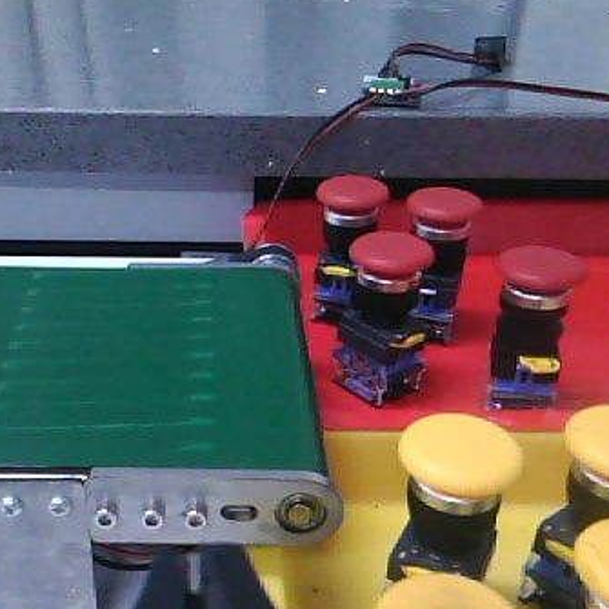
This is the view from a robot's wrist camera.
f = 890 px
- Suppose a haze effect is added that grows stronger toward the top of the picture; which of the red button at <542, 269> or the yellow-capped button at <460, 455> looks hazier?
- the red button
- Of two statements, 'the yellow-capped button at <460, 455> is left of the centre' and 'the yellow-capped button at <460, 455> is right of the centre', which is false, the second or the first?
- the first
